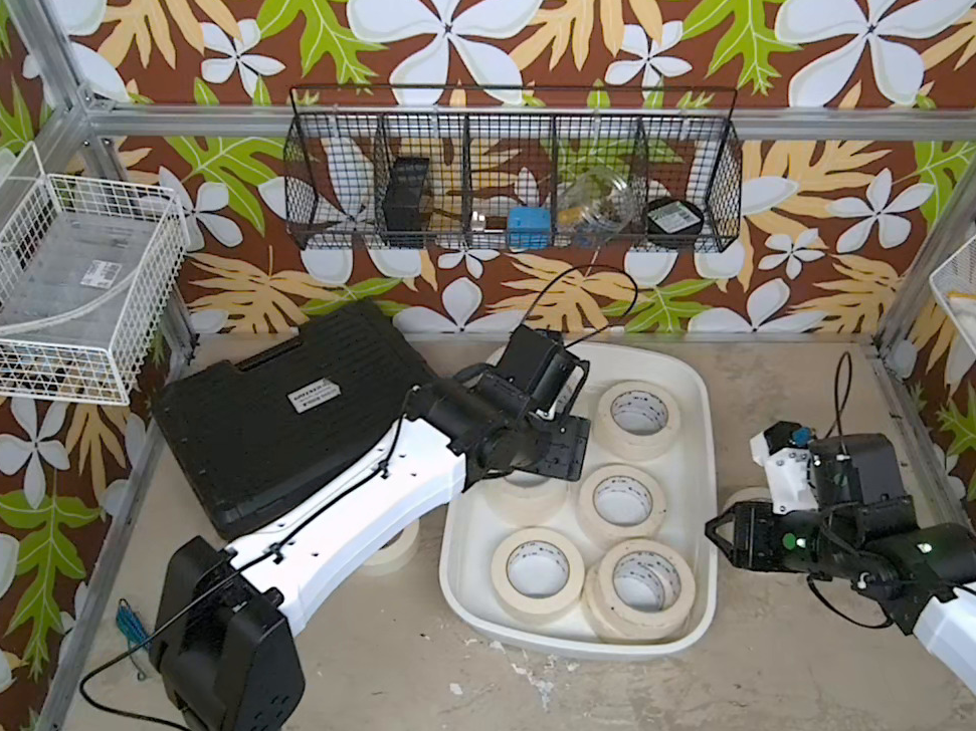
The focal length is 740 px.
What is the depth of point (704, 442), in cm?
99.5
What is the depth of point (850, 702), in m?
0.867
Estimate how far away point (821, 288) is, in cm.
120.2
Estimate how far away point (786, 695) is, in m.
0.865
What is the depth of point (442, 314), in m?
1.248
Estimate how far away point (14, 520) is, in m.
0.823
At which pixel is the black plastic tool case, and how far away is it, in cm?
(331, 388), 106.8 cm
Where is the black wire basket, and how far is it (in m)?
(658, 169), 1.004 m
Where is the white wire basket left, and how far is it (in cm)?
(65, 287), 80.2 cm
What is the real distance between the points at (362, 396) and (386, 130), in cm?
36.4
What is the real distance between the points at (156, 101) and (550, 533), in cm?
76.6
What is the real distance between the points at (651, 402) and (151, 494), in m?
0.726
